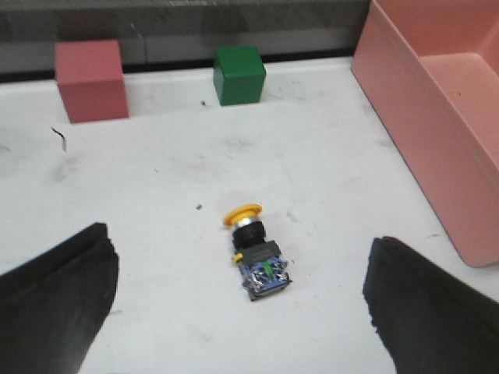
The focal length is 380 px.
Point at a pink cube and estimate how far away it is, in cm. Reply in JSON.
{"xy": [89, 73], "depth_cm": 36.5}
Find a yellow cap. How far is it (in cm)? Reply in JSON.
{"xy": [246, 210], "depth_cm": 33.7}
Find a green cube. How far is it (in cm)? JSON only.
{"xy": [239, 73], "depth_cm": 41.3}
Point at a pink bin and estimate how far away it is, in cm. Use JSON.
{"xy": [433, 87], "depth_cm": 37.0}
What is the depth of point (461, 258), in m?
0.376
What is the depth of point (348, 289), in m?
0.346
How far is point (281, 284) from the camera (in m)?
0.312
